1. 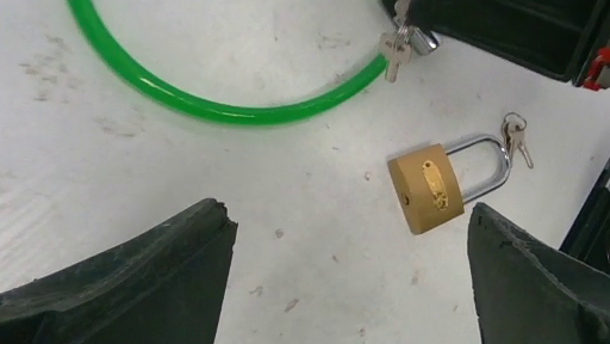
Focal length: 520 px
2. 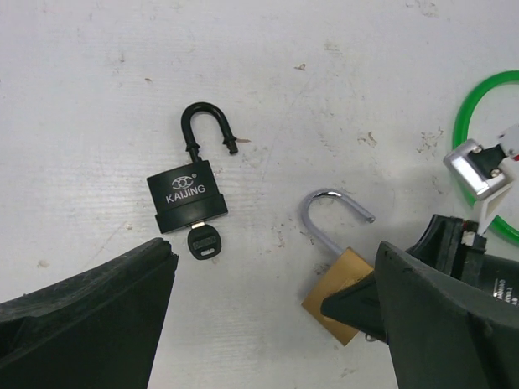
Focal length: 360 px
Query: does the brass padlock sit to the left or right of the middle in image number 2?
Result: right
